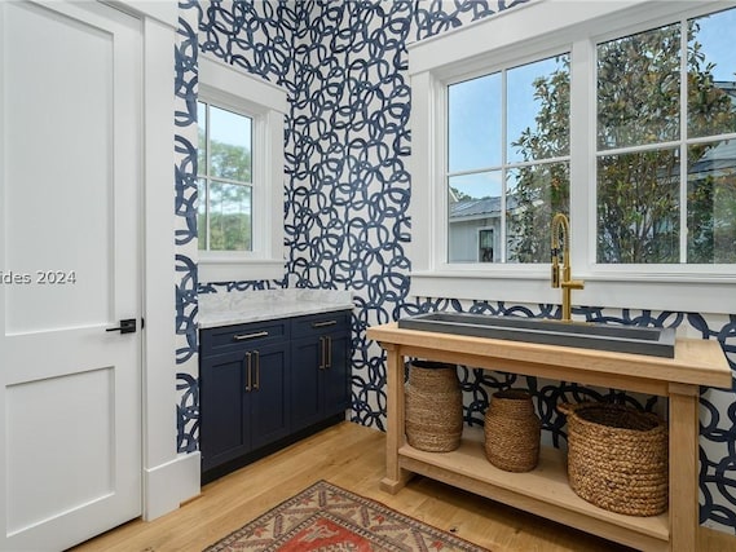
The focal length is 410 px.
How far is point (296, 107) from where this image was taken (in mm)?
3235

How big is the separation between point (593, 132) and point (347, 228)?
64.1 inches

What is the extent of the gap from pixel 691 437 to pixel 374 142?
232 cm

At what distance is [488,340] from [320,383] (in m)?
1.37

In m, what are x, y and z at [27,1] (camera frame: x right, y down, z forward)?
(-1.27, -1.03, 1.58)

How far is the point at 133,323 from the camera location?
1.86m

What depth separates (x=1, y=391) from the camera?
1520 mm

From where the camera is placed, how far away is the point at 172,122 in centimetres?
197

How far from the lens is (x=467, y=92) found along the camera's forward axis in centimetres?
256

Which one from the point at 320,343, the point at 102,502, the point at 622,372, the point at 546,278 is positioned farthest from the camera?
the point at 320,343

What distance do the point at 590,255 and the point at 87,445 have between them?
2.46m

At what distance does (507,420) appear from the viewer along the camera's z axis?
1.88 meters

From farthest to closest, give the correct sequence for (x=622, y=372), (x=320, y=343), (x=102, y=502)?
(x=320, y=343) > (x=102, y=502) > (x=622, y=372)

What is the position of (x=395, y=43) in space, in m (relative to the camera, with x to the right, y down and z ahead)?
(0.18, -1.53, 2.71)

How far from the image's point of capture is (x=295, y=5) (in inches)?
127

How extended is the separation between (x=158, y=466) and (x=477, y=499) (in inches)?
59.8

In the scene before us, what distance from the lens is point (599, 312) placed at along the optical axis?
200 cm

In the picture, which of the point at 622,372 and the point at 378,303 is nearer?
the point at 622,372

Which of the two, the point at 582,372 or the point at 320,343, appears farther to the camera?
the point at 320,343

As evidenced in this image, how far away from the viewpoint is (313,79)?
10.4 ft

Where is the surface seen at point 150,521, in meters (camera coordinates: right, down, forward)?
(-0.97, 1.10, 1.87)

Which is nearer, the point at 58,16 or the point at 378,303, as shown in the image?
the point at 58,16

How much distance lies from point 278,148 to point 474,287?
1834 mm
